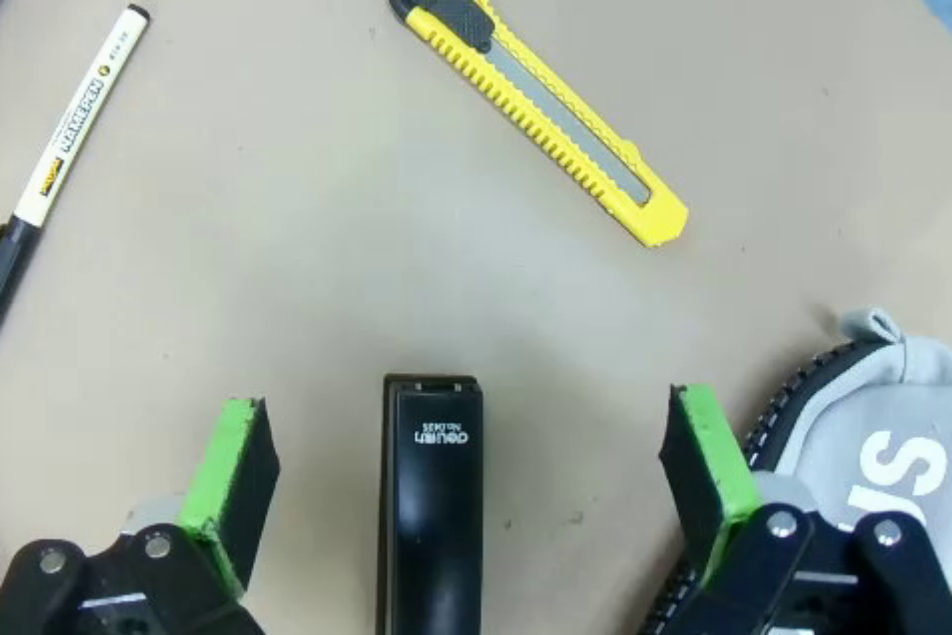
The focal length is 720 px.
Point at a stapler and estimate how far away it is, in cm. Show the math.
Position in the image: (432, 498)
Edge pixels: (380, 514), (482, 517)
Apparent size = √((482 − 380)² + (517 − 514)²) = 102 px
Actual size ≈ 3.1 cm
Distance = focal length × actual size / apparent size = 720 × 3.1 / 102 = 21.9 cm
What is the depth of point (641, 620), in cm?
24.5
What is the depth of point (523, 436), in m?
0.249
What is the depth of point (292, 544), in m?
0.234
